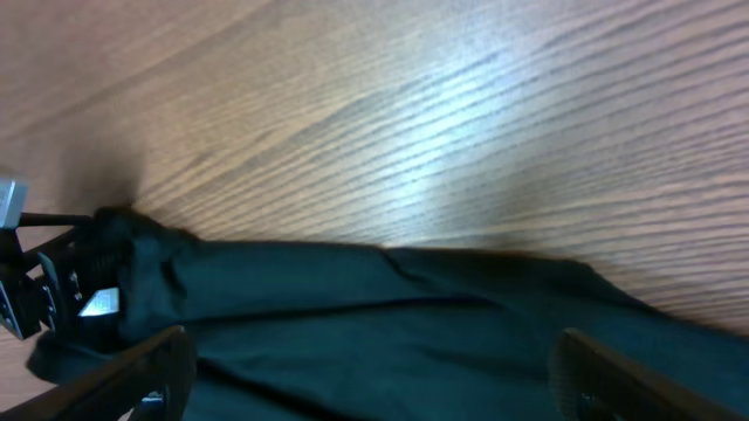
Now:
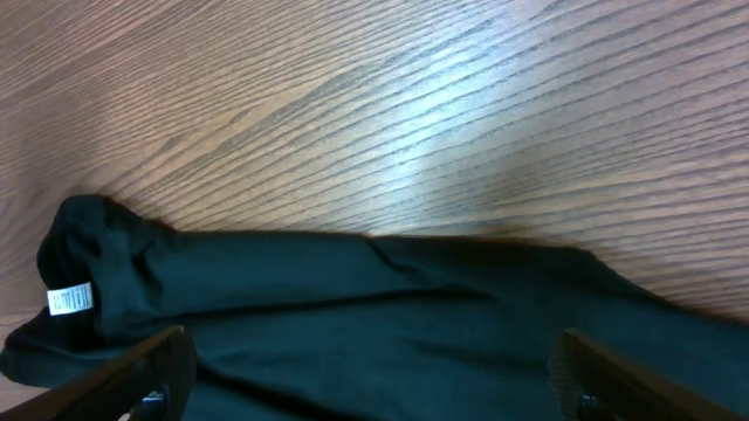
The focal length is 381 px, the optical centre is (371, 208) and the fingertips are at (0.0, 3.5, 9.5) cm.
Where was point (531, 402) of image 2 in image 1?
[534, 407]
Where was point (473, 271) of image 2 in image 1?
[479, 281]
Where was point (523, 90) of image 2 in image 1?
[525, 116]
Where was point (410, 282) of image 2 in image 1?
[420, 290]
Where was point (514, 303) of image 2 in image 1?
[518, 312]
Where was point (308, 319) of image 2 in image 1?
[323, 325]
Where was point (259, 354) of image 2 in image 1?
[276, 358]
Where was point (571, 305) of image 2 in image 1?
[571, 314]
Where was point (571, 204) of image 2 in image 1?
[570, 220]
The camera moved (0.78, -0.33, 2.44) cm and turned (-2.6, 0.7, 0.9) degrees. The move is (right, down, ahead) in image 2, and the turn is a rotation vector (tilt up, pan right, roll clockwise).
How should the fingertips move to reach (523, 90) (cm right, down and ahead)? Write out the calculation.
Match in image 1: (525, 116)
Lens distortion: small
Corrected for the turn = (525, 116) rotated by (2.6, -0.7, -0.9) degrees = (520, 96)
Disparity in y = 96 - 90 = 6 px, too small to triangulate
Depth ~ 24.8 cm
Right of the camera ~ 10.0 cm
Down from the camera ~ -7.8 cm
From the fingertips = (right, down, depth) - fingertips = (10.0, -7.8, 24.8) - (0.0, 3.5, 9.5) = (10.0, -11.3, 15.3) cm
Would closing now pinch that exact spot? no
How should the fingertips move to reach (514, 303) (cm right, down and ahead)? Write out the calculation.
Match in image 1: (518, 312)
Lens distortion: small
Corrected for the turn = (518, 312) rotated by (2.6, -0.7, -0.9) degrees = (513, 291)
Disparity in y = 291 - 303 = -12 px
Pixels from centre = 291 - 208 = 83 px
Depth = (focal length * move down - pixels from centre * move ahead) / disparity = (381 * (-0.33) - 83 * 2.44) / (-12) = (-125.73 - 202.52) / (-12) = -328.25 / (-12) = 27.4 cm
Right of the camera = (x - centre x) * depth / focal length = (514 - 371) * 27.4 / 381 = 10.3 cm
Down from the camera = (y - centre y) * depth / focal length = (303 - 208) * 27.4 / 381 = 6.8 cm
From the fingertips = (right, down, depth) - fingertips = (10.3, 6.8, 27.4) - (0.0, 3.5, 9.5) = (10.3, 3.3, 17.9) cm
Would closing now pinch that exact spot? no
